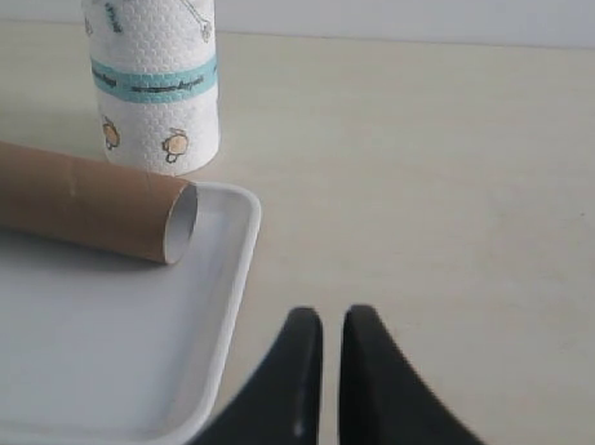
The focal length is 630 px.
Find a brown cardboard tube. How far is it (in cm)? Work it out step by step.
Position in the image: (101, 205)
Edges: (47, 238), (66, 155)
Apparent size = sqrt((66 - 47)**2 + (238 - 155)**2) = 85 px
Actual size ~ 4.9 cm
Distance from the camera = focal length * actual size / apparent size = 630 * 4.9 / 85 = 36.3 cm
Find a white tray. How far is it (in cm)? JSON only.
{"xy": [70, 350], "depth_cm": 32.3}
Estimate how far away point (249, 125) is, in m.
0.52
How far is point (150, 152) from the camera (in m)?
0.44
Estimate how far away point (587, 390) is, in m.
0.32
